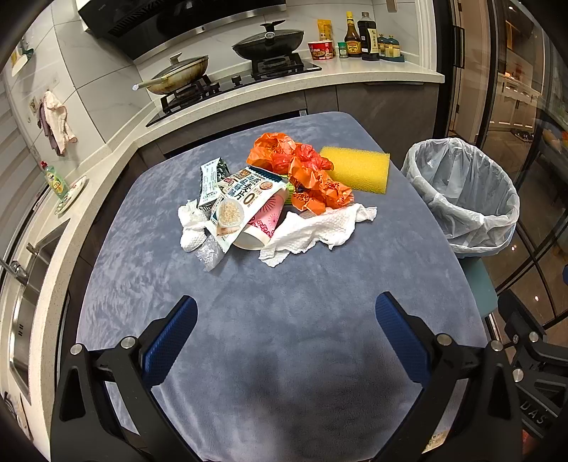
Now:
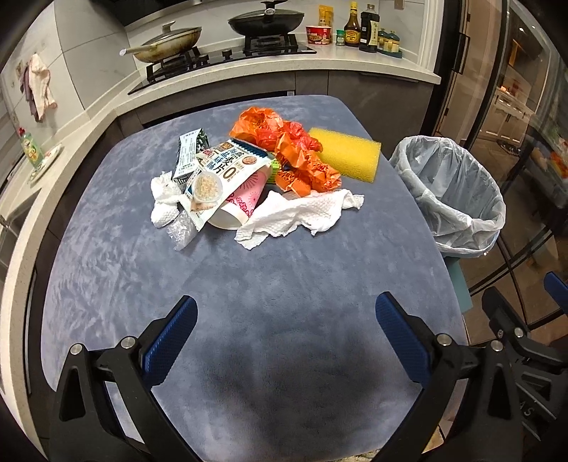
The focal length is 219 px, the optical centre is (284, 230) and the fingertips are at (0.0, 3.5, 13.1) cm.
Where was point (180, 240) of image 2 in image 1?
[209, 262]
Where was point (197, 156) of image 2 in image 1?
[219, 185]
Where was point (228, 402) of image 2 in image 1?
[255, 406]
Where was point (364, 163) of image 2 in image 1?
[375, 175]
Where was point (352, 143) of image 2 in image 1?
[363, 158]
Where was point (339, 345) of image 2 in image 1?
[358, 350]
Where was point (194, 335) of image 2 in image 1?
[223, 347]
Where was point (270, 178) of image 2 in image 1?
[287, 199]
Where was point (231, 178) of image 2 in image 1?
[250, 203]
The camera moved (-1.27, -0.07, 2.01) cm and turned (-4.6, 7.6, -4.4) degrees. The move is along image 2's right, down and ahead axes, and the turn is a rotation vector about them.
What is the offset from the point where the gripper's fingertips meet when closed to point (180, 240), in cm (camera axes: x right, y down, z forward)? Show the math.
Same point in image 1: (209, 262)
Lens distortion: small
Without the rotation = (209, 262) rotated by (4.6, -7.6, 4.4) degrees = (174, 238)
Disparity in x = 174 − 180 = -6 px, too small to triangulate
Depth ≈ 22.9 cm
Right of the camera ≈ -11.8 cm
Down from the camera ≈ 1.1 cm
From the fingertips = (right, down, depth) − fingertips = (-11.8, 1.1, 22.9) − (0.0, 3.5, 13.1) = (-11.8, -2.4, 9.8) cm
Between the fingers? no
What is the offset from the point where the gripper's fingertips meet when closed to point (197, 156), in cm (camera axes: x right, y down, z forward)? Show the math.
Same point in image 1: (219, 185)
Lens distortion: too large to triangulate
Depth ≈ 27.8 cm
Right of the camera ≈ -12.2 cm
Down from the camera ≈ -10.4 cm
From the fingertips = (right, down, depth) − fingertips = (-12.2, -10.4, 27.8) − (0.0, 3.5, 13.1) = (-12.2, -13.9, 14.7) cm
Between the fingers? no
